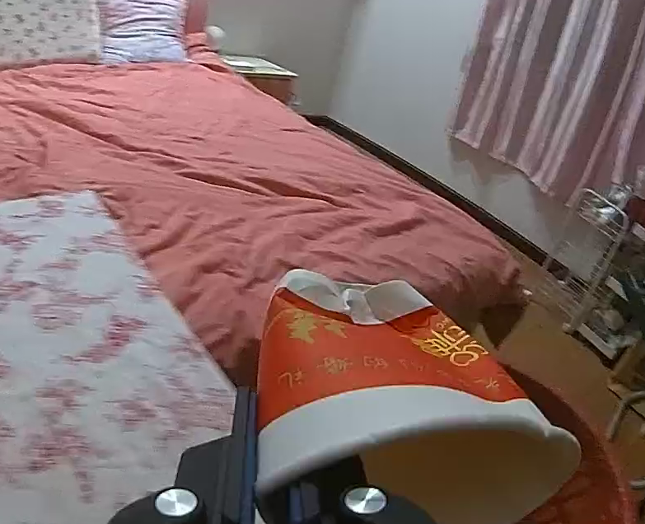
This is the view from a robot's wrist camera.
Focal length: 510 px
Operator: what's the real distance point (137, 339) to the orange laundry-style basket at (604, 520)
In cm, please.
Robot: 39.2 centimeters.
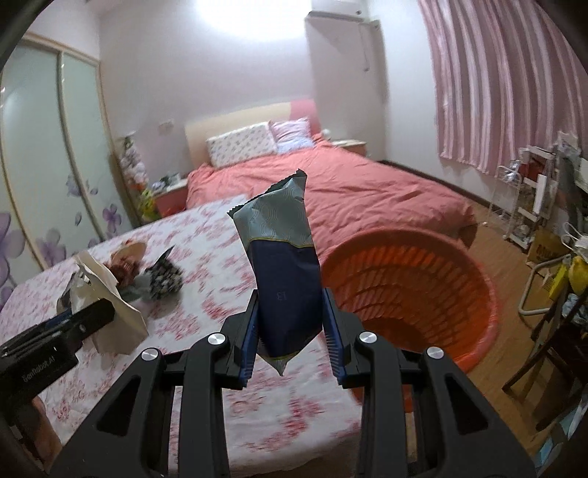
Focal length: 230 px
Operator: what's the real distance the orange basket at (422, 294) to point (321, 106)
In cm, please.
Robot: 258.0 centimeters.
